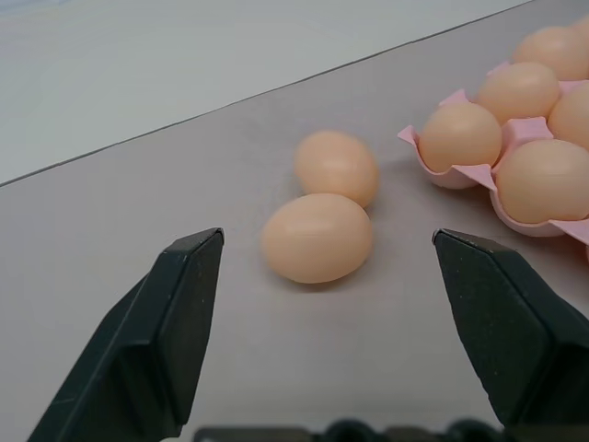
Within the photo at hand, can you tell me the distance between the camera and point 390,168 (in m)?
0.207

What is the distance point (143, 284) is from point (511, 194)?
148 millimetres

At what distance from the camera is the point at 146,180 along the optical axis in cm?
21.7

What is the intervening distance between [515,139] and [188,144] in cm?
19.0

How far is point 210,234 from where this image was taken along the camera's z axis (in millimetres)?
94

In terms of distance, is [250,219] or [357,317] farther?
[250,219]

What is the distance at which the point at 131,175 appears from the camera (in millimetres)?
221

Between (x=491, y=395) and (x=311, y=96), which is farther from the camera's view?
(x=311, y=96)

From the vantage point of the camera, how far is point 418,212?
0.610ft

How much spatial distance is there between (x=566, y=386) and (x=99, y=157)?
0.844 ft

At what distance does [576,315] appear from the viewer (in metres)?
0.062

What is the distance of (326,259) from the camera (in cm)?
14.5

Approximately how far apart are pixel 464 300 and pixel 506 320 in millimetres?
17

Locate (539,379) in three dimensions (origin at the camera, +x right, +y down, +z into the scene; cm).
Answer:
(4.3, 2.7, 6.2)

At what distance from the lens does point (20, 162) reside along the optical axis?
9.40 inches

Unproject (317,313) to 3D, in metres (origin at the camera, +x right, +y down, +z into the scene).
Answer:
(0.009, 0.038, 0.151)

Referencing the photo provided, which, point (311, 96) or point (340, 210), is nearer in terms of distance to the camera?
point (340, 210)

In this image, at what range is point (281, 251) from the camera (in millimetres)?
150

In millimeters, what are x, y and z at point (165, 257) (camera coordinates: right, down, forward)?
(-27, 7, 75)

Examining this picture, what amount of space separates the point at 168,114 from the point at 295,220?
0.165 m

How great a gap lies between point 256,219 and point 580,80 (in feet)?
0.644

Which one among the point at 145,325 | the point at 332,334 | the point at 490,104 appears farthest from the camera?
the point at 490,104

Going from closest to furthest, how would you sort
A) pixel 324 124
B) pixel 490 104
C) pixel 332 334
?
pixel 332 334
pixel 490 104
pixel 324 124
